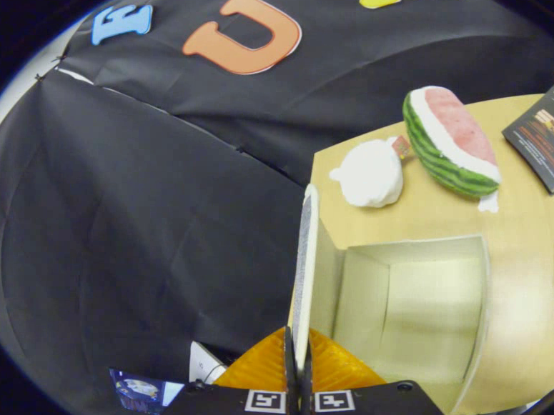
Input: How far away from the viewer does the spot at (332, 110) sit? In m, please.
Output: 0.694 m
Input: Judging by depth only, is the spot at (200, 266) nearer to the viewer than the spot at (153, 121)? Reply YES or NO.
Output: NO
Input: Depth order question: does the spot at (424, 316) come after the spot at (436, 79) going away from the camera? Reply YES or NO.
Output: NO
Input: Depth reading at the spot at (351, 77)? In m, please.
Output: 0.549 m
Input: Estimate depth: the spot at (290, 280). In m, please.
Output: 1.125 m
